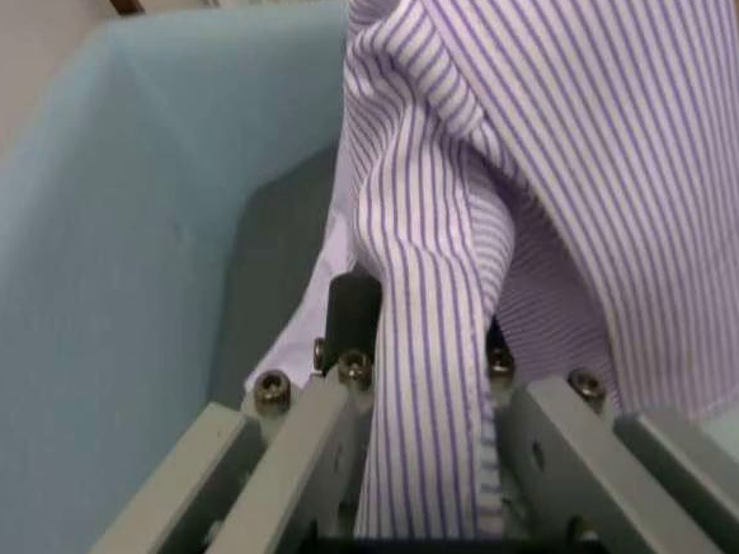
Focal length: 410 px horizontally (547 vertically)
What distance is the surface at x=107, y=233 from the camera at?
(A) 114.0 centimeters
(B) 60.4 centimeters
(B)

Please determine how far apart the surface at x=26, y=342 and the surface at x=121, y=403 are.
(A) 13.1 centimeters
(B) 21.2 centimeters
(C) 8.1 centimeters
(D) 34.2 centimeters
(A)

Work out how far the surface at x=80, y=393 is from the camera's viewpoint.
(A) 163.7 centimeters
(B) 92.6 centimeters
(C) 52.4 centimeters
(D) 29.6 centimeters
(C)

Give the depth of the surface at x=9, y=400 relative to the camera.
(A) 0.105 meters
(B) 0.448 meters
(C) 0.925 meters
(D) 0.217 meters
(B)

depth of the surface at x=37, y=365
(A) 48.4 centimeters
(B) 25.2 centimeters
(A)

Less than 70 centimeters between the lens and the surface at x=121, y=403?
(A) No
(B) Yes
(B)

